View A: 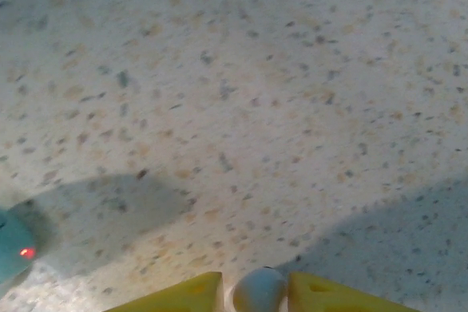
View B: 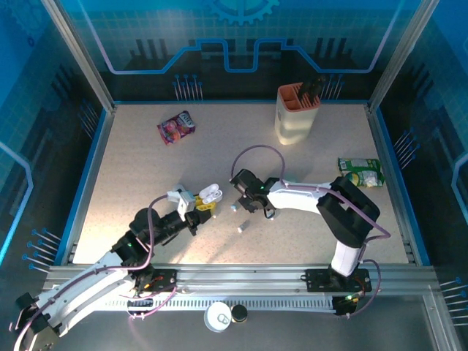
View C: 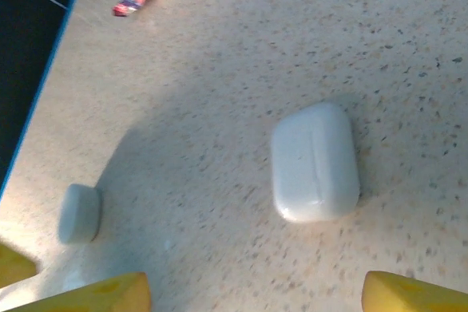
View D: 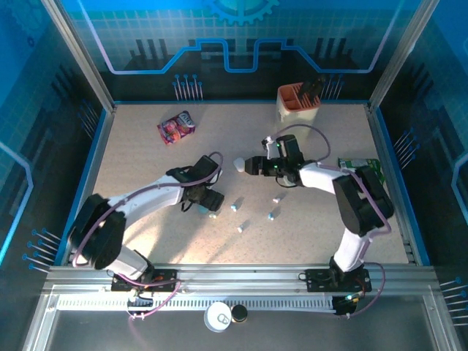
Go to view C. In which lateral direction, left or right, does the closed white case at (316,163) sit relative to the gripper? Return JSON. {"result": "right"}
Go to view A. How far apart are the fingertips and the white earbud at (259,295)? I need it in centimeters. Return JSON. {"result_cm": 0.7}
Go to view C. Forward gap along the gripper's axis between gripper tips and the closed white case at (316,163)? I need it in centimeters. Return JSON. {"result_cm": 6.7}
